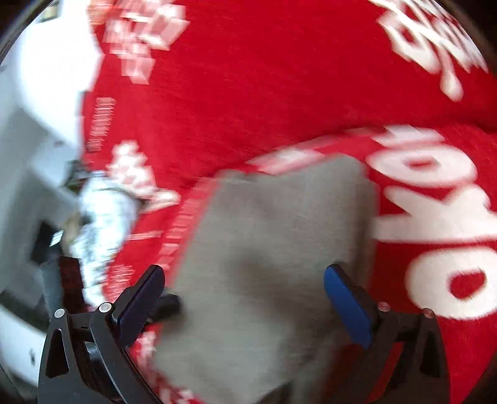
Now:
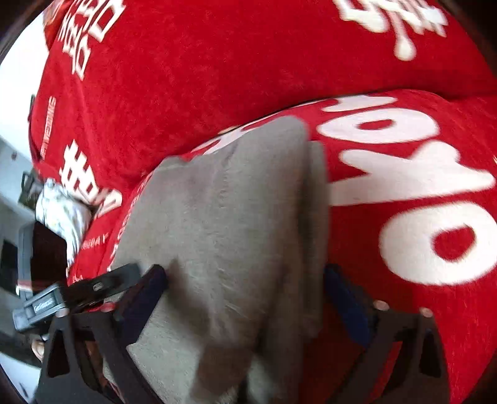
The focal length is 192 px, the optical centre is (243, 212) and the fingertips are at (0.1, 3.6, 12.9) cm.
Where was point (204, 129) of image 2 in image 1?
[265, 146]
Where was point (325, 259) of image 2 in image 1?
[362, 284]
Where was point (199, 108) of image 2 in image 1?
[263, 127]
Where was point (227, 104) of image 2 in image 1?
[289, 126]
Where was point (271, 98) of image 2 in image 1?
[330, 125]
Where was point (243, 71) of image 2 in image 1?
[307, 98]
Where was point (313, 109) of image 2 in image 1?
[368, 141]
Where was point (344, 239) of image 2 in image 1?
[379, 269]
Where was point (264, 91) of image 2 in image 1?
[325, 119]
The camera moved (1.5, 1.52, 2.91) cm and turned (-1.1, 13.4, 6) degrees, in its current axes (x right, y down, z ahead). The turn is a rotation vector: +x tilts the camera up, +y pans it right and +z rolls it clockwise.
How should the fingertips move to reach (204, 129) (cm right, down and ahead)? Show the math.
Match in image 1: (265, 146)
Lens distortion: too large to triangulate
Depth ≈ 28.0 cm
Right of the camera ≈ -6.2 cm
Down from the camera ≈ -13.2 cm
From the fingertips = (right, down, depth) − fingertips = (-6.2, -13.2, 28.0) − (0.1, 3.6, 12.9) = (-6.3, -16.8, 15.1) cm
Between the fingers? no
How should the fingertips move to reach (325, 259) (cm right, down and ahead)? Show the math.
Match in image 1: (362, 284)
Lens distortion: too large to triangulate
Depth ≈ 11.2 cm
Right of the camera ≈ 5.2 cm
Down from the camera ≈ 3.0 cm
From the fingertips = (right, down, depth) − fingertips = (5.2, 3.0, 11.2) − (0.1, 3.6, 12.9) = (5.1, -0.6, -1.7) cm
Between the fingers? no
